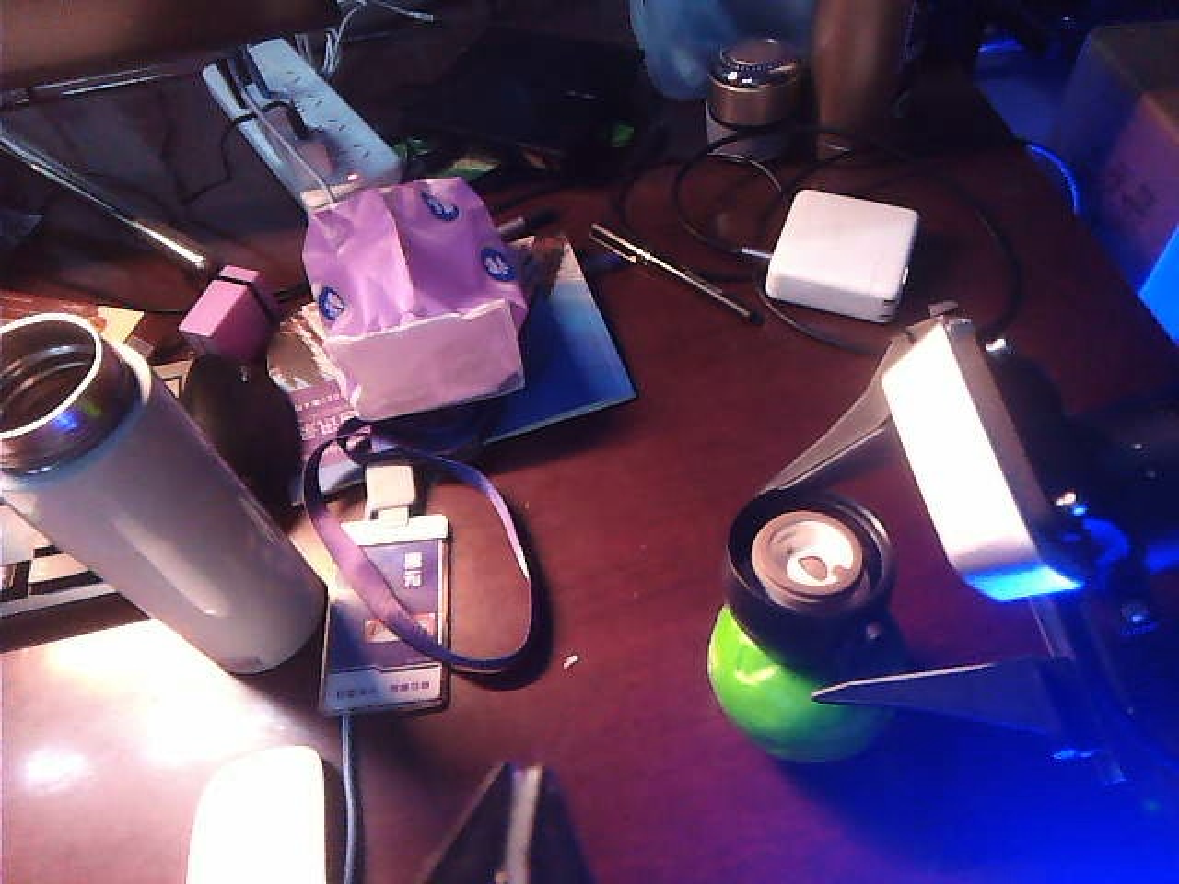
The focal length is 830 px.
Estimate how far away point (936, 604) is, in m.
0.413
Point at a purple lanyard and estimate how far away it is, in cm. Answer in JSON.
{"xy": [361, 575], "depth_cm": 43.7}
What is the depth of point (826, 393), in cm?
49.3
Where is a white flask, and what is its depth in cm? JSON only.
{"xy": [107, 468], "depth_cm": 28.8}
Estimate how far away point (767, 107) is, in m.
0.577
